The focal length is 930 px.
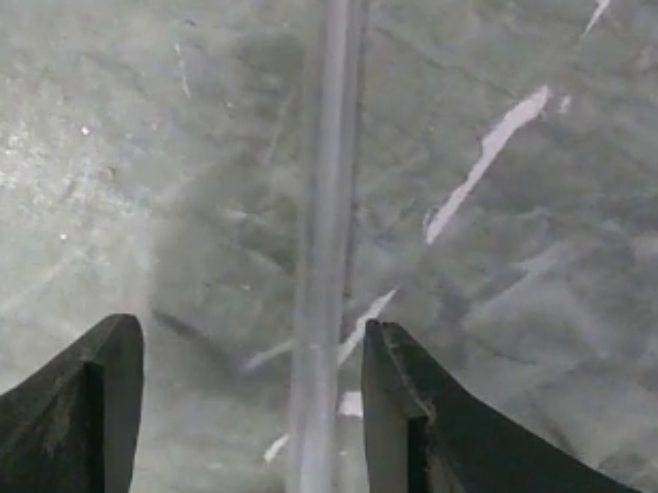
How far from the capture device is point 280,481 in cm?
17.4

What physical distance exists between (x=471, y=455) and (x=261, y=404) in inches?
3.24

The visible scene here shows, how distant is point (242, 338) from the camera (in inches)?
6.38

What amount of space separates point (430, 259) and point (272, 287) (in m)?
0.027

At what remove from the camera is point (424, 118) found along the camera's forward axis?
5.76 inches

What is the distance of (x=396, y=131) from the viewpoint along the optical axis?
0.483 ft

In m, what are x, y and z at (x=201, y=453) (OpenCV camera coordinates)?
(-0.024, 0.038, 0.172)

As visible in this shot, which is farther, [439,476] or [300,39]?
[300,39]

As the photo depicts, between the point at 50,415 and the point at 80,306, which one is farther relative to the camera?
the point at 80,306

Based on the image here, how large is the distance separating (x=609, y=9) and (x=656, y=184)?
0.030 meters

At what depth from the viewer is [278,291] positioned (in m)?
0.158

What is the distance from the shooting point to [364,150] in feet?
0.487

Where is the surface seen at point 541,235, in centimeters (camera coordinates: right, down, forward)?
(3.5, -0.2, 15.4)

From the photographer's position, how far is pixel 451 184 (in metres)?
0.151

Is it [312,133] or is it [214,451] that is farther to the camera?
[214,451]

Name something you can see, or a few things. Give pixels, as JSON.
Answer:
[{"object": "clear thin tube", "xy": [332, 103]}]

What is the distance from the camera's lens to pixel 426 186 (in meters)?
0.151

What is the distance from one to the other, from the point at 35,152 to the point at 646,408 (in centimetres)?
11.4
